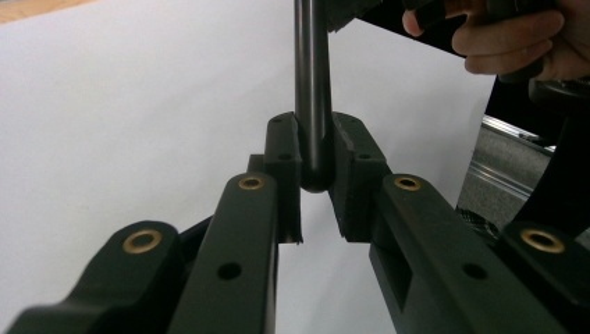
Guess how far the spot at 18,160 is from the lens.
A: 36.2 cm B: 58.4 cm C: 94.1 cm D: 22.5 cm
D
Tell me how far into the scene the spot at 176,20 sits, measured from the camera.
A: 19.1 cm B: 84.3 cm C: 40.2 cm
C
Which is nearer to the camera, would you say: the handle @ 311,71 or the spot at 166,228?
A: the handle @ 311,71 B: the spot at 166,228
B
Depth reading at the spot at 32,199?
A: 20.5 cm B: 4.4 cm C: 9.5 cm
A
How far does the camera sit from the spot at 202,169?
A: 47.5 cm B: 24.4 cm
B
